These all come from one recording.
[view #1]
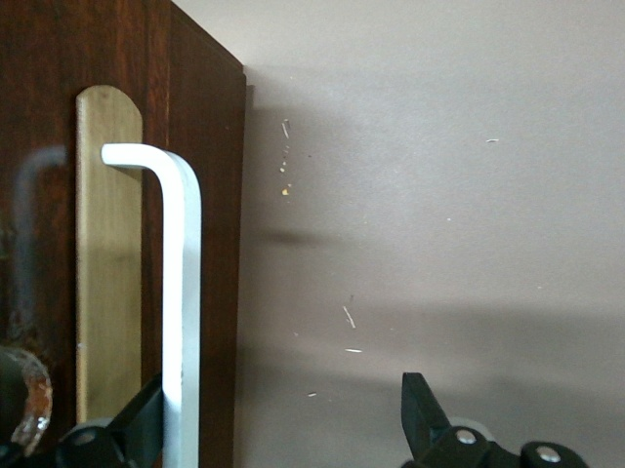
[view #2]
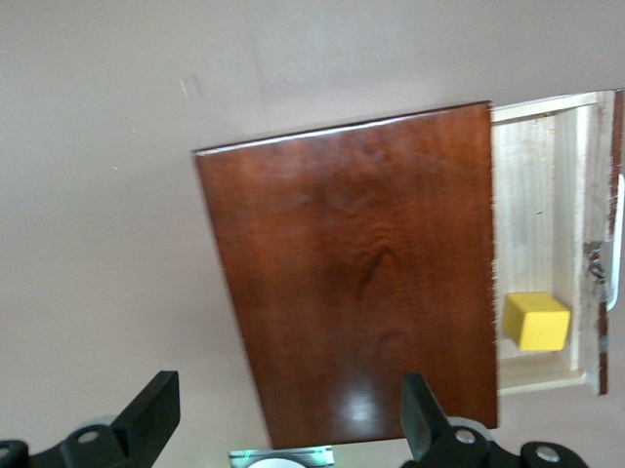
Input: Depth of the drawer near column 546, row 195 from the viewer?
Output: 52.3 cm.
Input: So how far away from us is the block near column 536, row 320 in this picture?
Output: 44.6 cm.
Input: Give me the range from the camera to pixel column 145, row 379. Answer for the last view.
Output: 66.7 cm.
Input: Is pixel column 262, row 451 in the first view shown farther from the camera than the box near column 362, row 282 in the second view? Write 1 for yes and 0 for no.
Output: 0
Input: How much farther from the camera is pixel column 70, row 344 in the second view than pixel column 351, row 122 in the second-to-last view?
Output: 39.2 cm.
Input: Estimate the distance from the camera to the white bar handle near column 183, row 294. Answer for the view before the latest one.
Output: 13.3 cm.
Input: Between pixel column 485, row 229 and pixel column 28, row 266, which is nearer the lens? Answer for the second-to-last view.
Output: Pixel column 28, row 266.
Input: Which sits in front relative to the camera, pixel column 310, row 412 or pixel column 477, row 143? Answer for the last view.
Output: Pixel column 477, row 143.
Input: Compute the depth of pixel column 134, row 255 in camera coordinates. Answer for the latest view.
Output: 59.1 cm.
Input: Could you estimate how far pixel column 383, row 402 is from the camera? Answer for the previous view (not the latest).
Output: 26.3 cm.
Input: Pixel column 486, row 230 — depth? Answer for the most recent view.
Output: 33.7 cm.
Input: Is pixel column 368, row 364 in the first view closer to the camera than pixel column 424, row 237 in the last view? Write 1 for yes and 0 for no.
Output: 1
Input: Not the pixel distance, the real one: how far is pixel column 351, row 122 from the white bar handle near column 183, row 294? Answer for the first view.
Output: 17.5 cm.
